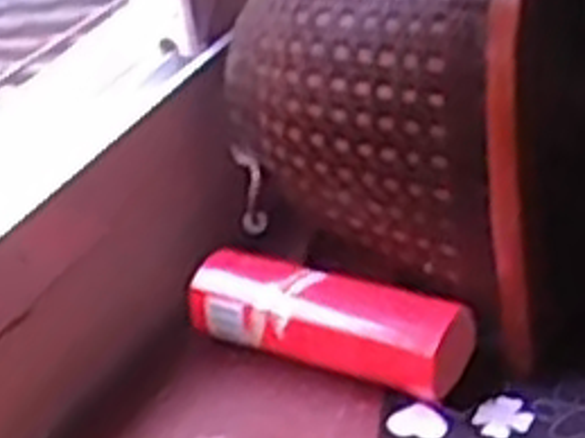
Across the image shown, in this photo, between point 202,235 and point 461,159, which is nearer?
point 461,159

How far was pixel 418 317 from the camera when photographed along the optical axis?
0.725 metres

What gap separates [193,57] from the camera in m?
0.823

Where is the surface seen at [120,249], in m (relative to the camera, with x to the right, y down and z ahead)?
(-0.096, 0.017, 0.766)

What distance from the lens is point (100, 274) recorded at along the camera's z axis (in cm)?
76.0

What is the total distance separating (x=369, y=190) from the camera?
2.347 ft

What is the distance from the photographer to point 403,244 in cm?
73.2

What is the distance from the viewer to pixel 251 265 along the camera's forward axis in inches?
30.62

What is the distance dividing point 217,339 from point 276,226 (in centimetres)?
8.4

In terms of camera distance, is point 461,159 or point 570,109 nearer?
point 461,159

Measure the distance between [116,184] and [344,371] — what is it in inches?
6.60

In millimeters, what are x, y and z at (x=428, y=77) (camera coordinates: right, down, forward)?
(66, -69, 665)

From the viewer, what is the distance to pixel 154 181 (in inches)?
30.61

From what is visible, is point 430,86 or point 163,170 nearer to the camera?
point 430,86

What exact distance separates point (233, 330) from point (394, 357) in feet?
0.321

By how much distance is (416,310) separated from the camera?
2.389 feet

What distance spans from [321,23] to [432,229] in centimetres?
12.0

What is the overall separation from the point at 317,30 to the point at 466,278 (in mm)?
152

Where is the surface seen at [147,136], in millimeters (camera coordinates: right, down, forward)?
(-82, -47, 780)

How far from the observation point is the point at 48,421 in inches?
28.36

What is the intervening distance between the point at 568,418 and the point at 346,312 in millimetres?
132
